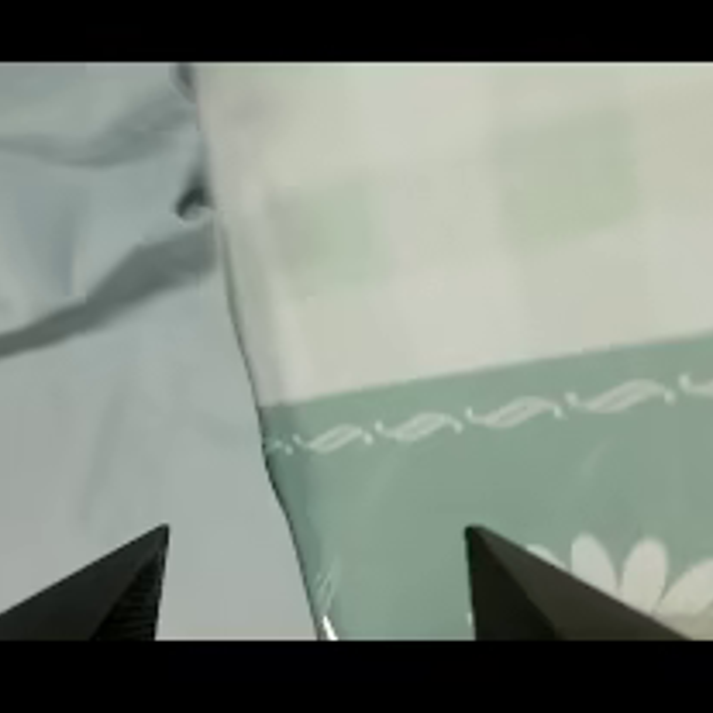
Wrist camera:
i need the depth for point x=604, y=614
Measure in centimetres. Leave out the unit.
14.2
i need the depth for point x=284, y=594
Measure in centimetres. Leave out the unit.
38.0
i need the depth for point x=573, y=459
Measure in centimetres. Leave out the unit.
31.8
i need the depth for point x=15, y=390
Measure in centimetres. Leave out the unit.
37.7
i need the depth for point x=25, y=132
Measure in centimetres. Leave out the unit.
32.6
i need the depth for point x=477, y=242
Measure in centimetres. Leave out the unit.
29.2
